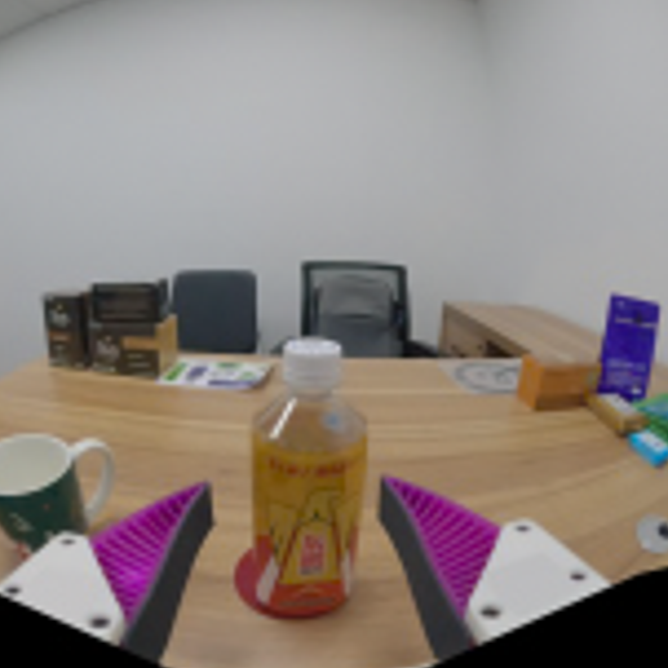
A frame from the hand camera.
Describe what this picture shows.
A gripper with two purple-ribbed fingers faces a bottle on a wooden desk, with a mug, assorted boxes and packets around it and two office chairs behind.
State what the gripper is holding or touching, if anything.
The gripper is open and isn't holding anything.
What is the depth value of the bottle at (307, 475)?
The distance from the camera to the bottle at (307, 475) is 0.166 meters.
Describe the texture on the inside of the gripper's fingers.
Purple parallel ribs
